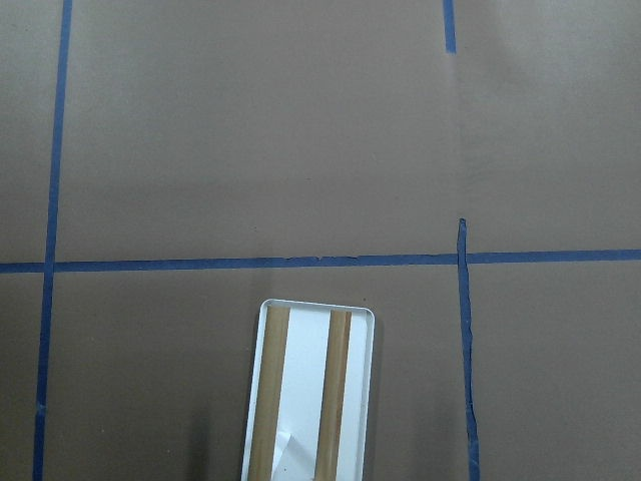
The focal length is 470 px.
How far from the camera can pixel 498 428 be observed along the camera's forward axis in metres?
0.41

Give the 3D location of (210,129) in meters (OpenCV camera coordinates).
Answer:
(-0.111, -0.115, 0.471)

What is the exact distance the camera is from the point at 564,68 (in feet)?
1.49

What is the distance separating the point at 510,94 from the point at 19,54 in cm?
51.3

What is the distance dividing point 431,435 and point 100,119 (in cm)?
44.7

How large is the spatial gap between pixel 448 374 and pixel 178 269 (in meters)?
0.27

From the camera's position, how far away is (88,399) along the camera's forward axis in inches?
17.42

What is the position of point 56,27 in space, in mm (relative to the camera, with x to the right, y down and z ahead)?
(-284, -232, 498)

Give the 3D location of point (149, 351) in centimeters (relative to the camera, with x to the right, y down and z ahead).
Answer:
(-16.4, 10.3, 44.5)

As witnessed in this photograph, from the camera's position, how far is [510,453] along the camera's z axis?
0.41 meters

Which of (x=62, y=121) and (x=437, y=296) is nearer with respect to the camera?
(x=437, y=296)

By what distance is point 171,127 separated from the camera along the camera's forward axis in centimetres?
47.4

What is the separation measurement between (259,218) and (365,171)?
0.11m

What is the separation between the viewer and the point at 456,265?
0.44m

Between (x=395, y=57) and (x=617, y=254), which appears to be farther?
(x=395, y=57)

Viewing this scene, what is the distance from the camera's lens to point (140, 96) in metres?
0.48

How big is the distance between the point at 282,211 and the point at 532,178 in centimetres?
24.0

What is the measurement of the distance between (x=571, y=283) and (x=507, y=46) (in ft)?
0.78

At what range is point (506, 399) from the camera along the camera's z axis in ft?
1.37

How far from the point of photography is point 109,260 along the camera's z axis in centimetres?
45.9

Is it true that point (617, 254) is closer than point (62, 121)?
Yes
